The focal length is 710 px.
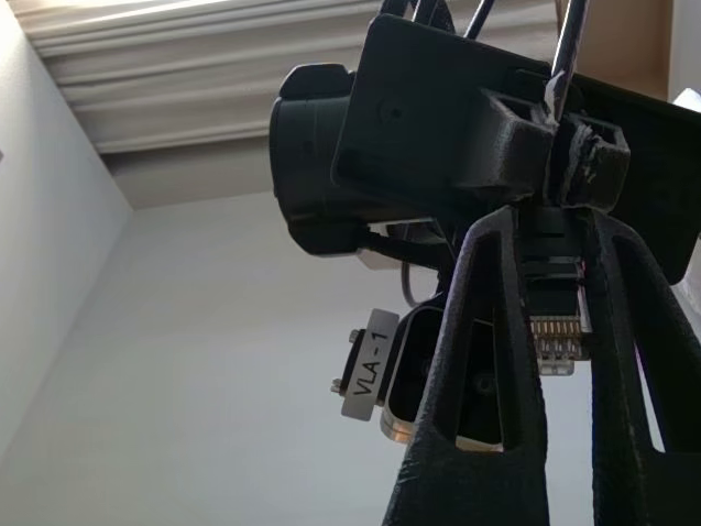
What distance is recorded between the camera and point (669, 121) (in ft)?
0.635

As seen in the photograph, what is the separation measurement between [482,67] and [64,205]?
2.495 meters

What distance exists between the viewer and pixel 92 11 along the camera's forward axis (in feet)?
8.002

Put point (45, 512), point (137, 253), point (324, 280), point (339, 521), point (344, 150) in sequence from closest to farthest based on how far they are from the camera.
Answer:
point (344, 150)
point (339, 521)
point (45, 512)
point (324, 280)
point (137, 253)

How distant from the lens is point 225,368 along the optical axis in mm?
2096

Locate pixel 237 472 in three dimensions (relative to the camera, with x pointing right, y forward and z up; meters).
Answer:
(-0.265, 1.811, -0.507)

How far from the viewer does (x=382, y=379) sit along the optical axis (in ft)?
0.772

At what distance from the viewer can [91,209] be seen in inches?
102.93

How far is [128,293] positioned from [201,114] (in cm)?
64.8

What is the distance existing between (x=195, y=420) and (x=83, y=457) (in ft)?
0.960

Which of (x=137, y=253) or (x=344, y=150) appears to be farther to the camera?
(x=137, y=253)

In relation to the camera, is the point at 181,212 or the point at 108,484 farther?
the point at 181,212

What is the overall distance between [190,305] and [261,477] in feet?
2.419

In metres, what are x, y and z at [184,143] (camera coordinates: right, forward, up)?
(-0.569, 2.663, 0.422)

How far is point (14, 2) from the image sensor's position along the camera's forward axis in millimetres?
2540

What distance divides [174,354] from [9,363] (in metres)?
0.422

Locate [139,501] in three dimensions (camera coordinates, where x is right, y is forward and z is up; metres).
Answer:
(-0.494, 1.838, -0.571)

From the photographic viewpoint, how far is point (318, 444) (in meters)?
1.801

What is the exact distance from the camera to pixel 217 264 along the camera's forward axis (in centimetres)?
247.1

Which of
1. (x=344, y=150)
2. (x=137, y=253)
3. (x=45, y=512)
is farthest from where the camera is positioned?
(x=137, y=253)

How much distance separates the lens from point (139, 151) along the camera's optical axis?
2.711 m

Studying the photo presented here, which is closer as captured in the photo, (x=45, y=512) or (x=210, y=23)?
(x=45, y=512)

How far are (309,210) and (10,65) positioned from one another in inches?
93.90
